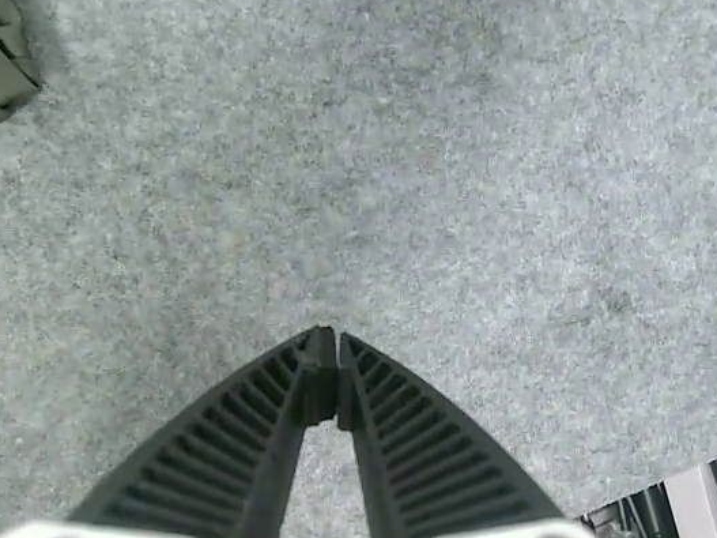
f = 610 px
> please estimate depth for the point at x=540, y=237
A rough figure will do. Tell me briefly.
Depth: 30 centimeters.
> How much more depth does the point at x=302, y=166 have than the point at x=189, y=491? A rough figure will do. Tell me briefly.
Something like 18 centimeters.
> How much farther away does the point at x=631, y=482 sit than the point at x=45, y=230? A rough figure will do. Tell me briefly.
Something like 6 centimeters.
